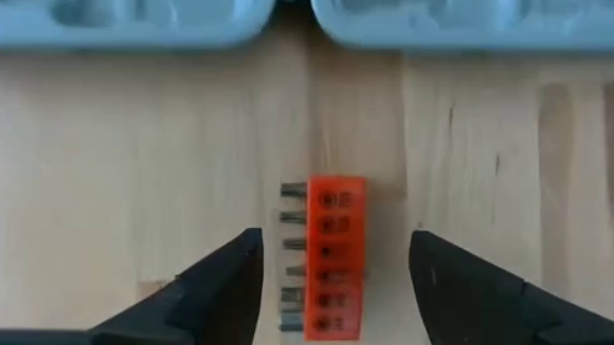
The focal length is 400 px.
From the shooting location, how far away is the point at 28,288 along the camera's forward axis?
0.415 ft

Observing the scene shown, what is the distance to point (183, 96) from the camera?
126 mm

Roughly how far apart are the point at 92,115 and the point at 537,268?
0.152 metres

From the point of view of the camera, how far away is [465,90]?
0.130 meters

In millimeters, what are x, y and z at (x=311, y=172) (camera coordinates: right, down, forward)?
(2, 0, 129)

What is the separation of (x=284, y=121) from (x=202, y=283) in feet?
0.219

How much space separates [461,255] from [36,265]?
0.414 feet

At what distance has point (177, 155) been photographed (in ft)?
0.416

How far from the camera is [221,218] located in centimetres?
12.8

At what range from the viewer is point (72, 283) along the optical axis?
0.127m

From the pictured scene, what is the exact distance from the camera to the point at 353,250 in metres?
0.120

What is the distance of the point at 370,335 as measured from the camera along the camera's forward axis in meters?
0.132

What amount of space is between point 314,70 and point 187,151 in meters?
0.047

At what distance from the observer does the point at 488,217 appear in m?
0.132

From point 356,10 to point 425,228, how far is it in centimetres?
7.1

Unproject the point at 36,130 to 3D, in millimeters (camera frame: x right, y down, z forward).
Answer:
(-84, -13, 124)

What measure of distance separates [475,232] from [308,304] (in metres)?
0.060

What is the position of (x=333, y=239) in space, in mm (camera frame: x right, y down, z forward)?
(8, 20, 119)
